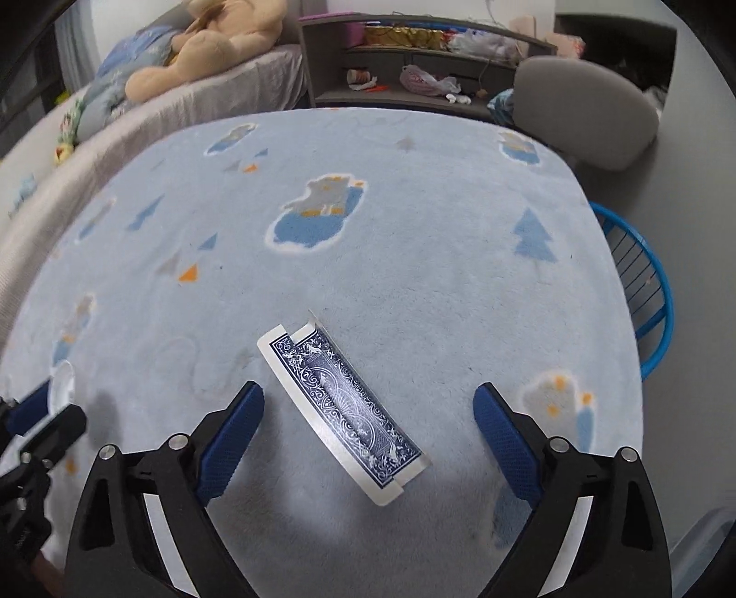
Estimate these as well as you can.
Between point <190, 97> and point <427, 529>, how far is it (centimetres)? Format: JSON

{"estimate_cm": 90.5}

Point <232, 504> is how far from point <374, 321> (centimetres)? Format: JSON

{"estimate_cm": 10.9}

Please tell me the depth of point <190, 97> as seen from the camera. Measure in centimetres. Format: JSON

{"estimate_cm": 47.9}

